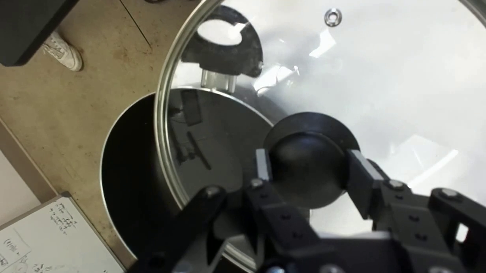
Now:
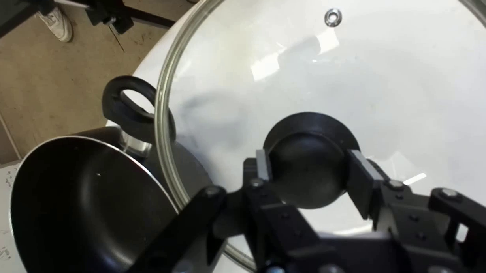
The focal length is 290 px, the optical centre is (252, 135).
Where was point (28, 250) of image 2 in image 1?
[126, 229]
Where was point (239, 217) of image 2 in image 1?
on the gripper
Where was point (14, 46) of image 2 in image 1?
[30, 88]
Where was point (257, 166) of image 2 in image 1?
on the gripper
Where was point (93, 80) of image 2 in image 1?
[112, 101]
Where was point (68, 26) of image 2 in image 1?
[77, 54]
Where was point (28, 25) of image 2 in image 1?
[38, 64]
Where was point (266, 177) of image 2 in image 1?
on the gripper
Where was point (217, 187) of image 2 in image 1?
on the gripper
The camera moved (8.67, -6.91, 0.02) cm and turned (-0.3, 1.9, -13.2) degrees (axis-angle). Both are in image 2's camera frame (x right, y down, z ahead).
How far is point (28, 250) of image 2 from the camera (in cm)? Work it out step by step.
Match in image 1: (126, 229)
Lens distortion: small
Corrected for the turn = (126, 229) rotated by (0.3, -1.9, 13.2) degrees = (96, 196)
Parallax in x = 96 - 28 = 68 px
Pixels from centre = 96 - 252 = -156 px
Depth = (focal length × move right - pixels from centre × move ahead) / parallax = (290 × 8.67 - (-156) × 0.02) / 68 = (2514.3 - (-3.12)) / 68 = 2517.42 / 68 = 37.0 cm
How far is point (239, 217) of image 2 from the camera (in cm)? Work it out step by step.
Match in image 1: it moves with the camera, so can't triangulate
Depth ≈ 11.6 cm
